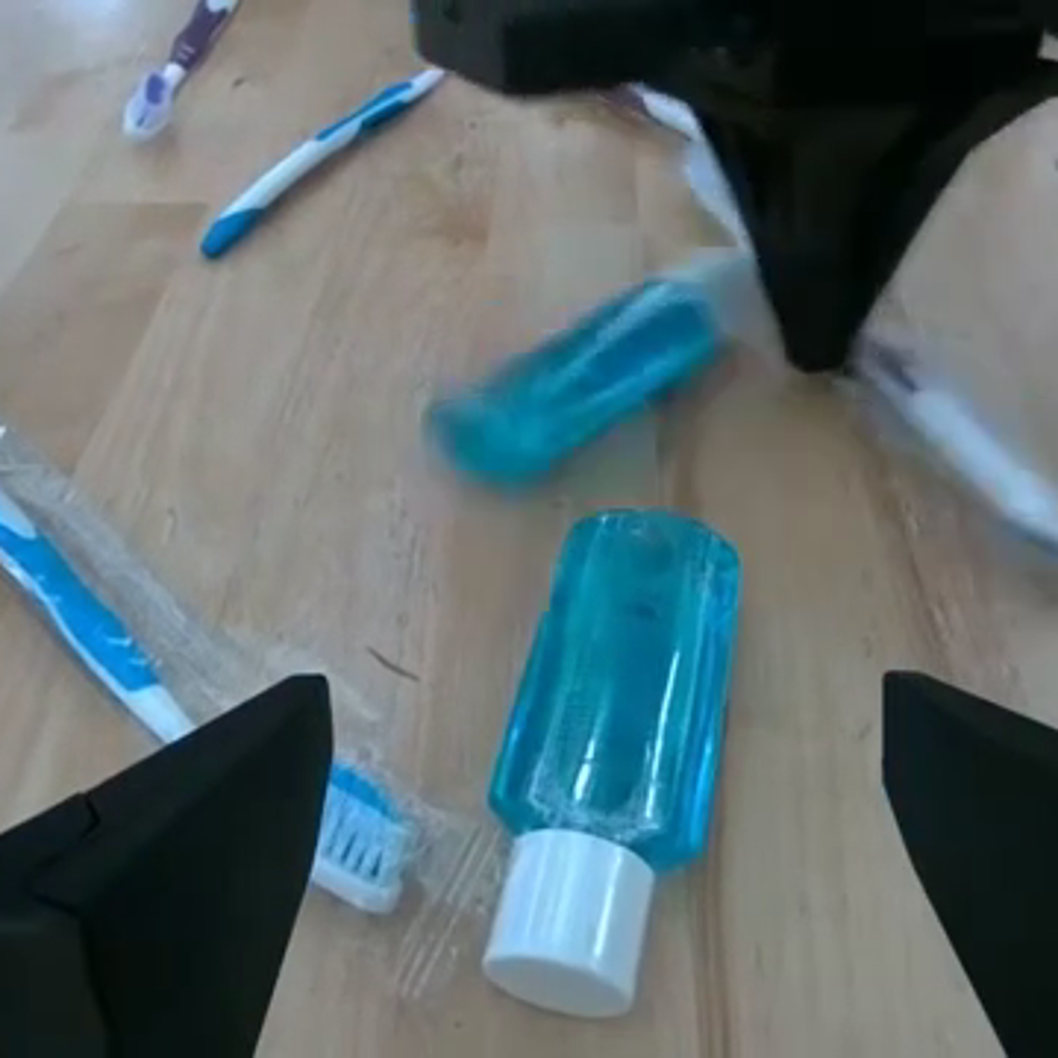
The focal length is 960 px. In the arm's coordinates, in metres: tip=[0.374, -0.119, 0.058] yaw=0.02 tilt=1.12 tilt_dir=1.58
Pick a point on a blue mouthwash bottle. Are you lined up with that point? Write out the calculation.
Blue mouthwash bottle: pixel (603, 780)
Going straight down, the gripper lands at: (573, 870)
Error right in the image ≈ 0.006 m
Error up in the image ≈ 0.016 m
Image right, in the arm's axes = (cos(yaw), sin(yaw)) = (cos(0.02), sin(0.02)) = (1.000, 0.020)
Image up, in the arm's axes = (-sin(yaw), cos(yaw)) = (-0.020, 1.000)
Move = error right · image right + error up · image up = 0.006 · (1.000, 0.020) + 0.016 · (-0.020, 1.000) = (0.006, 0.016) m
Goal = tip + move = (0.374, -0.119) + (0.006, 0.016) = (0.380, -0.103) m
Distance to move = √(0.006² + 0.016²) = 0.017 m
Lined up (within 0.02 m)? 0.017 < 0.02, so yes
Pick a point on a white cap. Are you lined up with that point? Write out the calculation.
White cap: pixel (577, 891)
Going straight down, the gripper lands at: (573, 870)
Error right in the image ≈ 0.001 m
Error up in the image ≈ -0.003 m
Image right, in the arm's axes = (cos(yaw), sin(yaw)) = (cos(0.02), sin(0.02)) = (1.000, 0.020)
Image up, in the arm's axes = (-sin(yaw), cos(yaw)) = (-0.020, 1.000)
Move = error right · image right + error up · image up = 0.001 · (1.000, 0.020) + (-0.003) · (-0.020, 1.000) = (0.001, -0.003) m
Goal = tip + move = (0.374, -0.119) + (0.001, -0.003) = (0.375, -0.122) m
Distance to move = √(0.001² + (-0.003)²) = 0.003 m
Lined up (within 0.02 m)? 0.003 < 0.02, so yes
